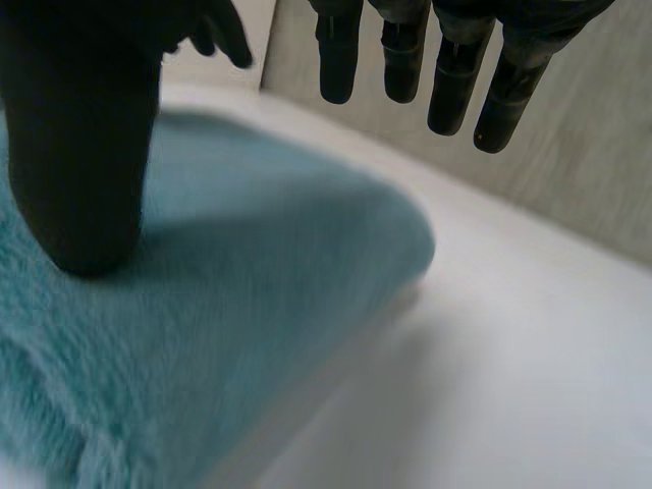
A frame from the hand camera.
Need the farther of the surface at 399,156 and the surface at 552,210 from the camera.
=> the surface at 399,156
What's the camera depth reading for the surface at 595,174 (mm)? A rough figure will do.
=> 497 mm
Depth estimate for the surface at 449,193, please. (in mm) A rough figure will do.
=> 557 mm
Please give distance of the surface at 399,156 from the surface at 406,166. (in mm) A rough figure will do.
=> 46 mm
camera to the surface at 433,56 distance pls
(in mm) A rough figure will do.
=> 609 mm
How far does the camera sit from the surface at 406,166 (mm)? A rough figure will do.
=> 622 mm
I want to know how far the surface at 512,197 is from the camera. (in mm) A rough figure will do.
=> 567 mm
